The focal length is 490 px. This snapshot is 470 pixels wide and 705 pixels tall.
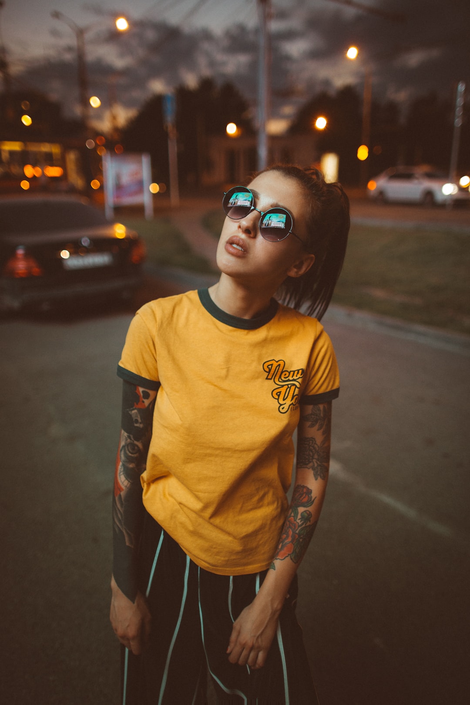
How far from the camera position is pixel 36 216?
7457 millimetres

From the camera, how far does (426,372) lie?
17.2 feet

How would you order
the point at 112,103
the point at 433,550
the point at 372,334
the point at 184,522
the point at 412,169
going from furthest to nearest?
the point at 112,103 → the point at 412,169 → the point at 372,334 → the point at 433,550 → the point at 184,522

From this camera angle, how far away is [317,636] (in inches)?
87.9

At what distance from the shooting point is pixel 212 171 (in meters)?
56.6

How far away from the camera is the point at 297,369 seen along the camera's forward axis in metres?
1.24

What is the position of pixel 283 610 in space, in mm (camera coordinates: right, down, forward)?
(123, 647, 1237)

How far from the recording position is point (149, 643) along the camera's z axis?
4.32 ft

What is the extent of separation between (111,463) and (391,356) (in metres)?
3.56

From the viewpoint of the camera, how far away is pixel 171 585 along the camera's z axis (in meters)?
1.29

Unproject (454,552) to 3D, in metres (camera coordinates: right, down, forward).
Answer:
(1.21, 1.10, 2.71)

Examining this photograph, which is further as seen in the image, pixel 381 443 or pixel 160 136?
pixel 160 136

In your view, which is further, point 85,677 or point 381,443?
point 381,443

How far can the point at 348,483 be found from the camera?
3.35 meters

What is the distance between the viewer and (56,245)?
6945 mm

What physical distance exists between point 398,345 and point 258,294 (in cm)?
529

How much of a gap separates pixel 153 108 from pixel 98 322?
2794 inches

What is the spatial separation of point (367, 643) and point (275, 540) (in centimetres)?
130

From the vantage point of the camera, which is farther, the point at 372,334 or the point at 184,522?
the point at 372,334

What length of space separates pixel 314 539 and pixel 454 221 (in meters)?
13.9

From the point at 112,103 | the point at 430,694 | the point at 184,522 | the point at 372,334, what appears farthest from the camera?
the point at 112,103

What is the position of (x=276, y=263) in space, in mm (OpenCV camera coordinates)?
(105, -223, 1229)

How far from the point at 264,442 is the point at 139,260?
23.2 ft
